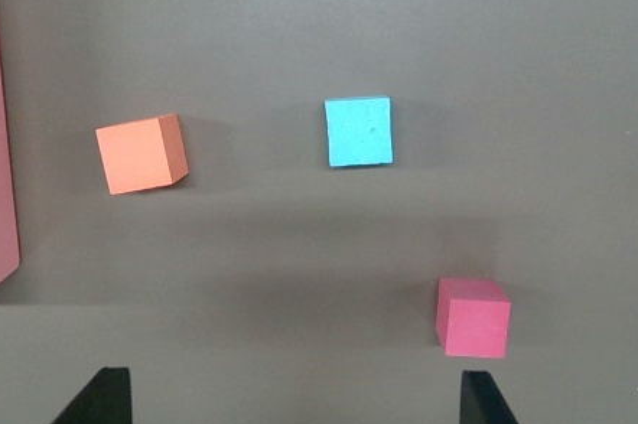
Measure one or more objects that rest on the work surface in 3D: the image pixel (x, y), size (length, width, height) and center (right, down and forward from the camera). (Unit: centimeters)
- orange cube: [139, 155]; [6.9, 6.2, 6.0]; [-16.3, -5.8, 54.1] cm

